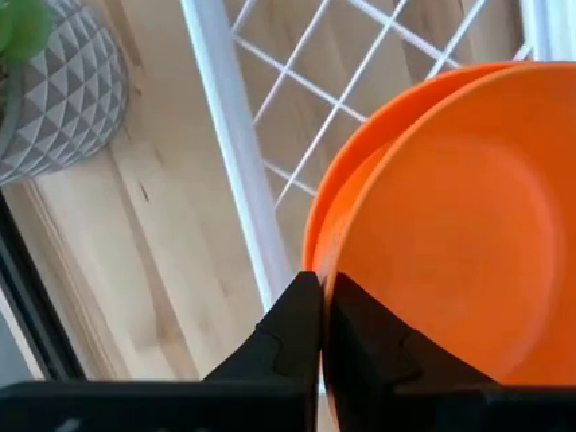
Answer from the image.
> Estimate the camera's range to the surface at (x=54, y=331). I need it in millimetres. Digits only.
356
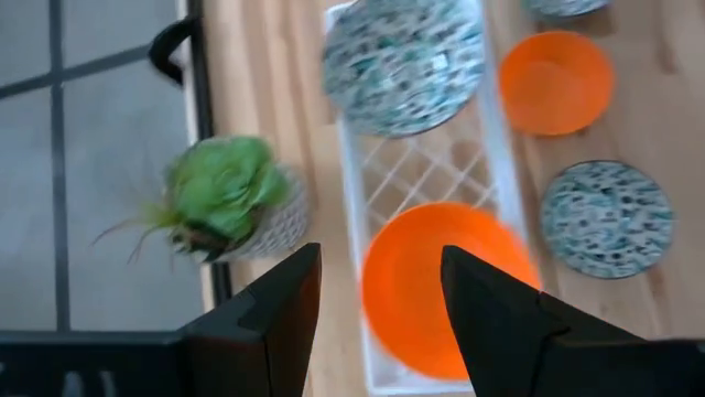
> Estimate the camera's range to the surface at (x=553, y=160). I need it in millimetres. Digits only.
427
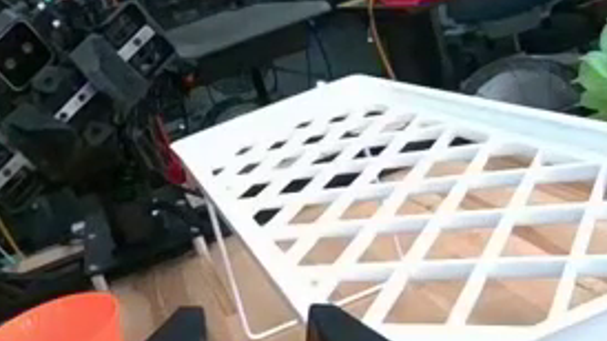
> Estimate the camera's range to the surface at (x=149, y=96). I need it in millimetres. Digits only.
600
